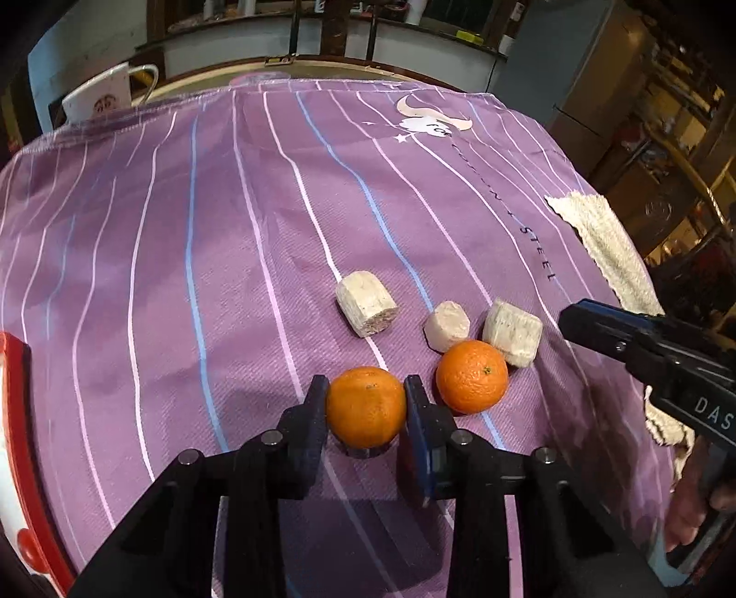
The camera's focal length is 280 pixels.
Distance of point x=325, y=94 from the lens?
0.287 m.

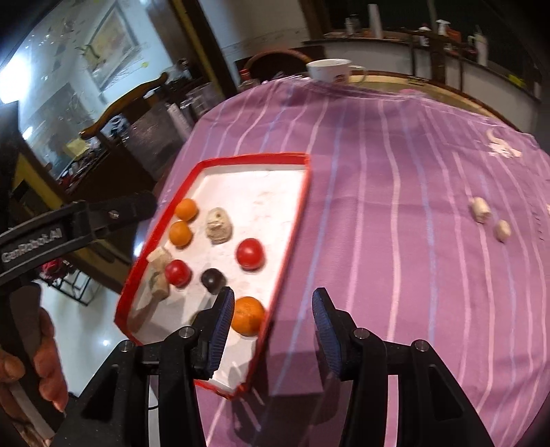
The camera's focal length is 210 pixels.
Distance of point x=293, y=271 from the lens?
0.214 m.

